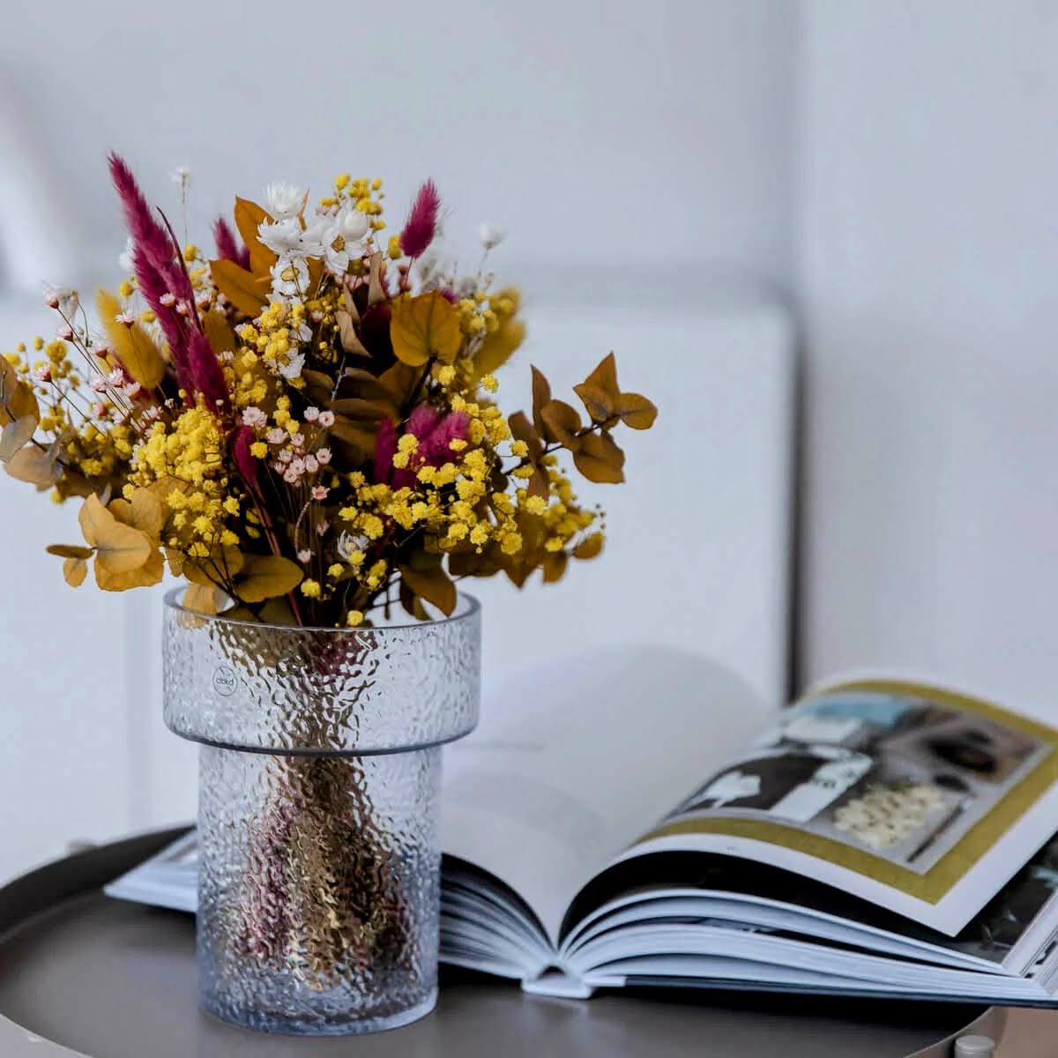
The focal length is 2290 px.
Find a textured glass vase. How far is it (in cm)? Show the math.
Location: (319, 810)
Edges: (316, 1032), (323, 629)
Size in the image = √((323 - 316)² + (1032 - 629)²) = 403 px
Physical size ≈ 19.3 cm
Distance from the camera = focal length · physical size / size in the image = 2290 · 19.3 / 403 = 109.7 cm
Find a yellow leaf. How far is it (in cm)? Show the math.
Location: (130, 343)
Edges: (96, 291), (158, 384)
Size in the image = √((158 - 96)² + (384 - 291)²) = 112 px
Physical size ≈ 5.2 cm
Distance from the camera = focal length · physical size / size in the image = 2290 · 5.2 / 112 = 106.3 cm
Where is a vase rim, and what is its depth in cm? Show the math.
Location: (458, 614)
Edges: (166, 604), (471, 617)
Size in the image = √((471 - 166)² + (617 - 604)²) = 305 px
Physical size ≈ 15.2 cm
Distance from the camera = focal length · physical size / size in the image = 2290 · 15.2 / 305 = 114.1 cm
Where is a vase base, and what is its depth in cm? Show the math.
Location: (323, 1026)
Edges: (211, 1016), (435, 1005)
Size in the image = √((435 - 211)² + (1016 - 1005)²) = 224 px
Physical size ≈ 10.9 cm
Distance from the camera = focal length · physical size / size in the image = 2290 · 10.9 / 224 = 111.4 cm
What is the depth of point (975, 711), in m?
1.399
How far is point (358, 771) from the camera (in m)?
1.094
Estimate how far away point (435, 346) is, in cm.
106.0
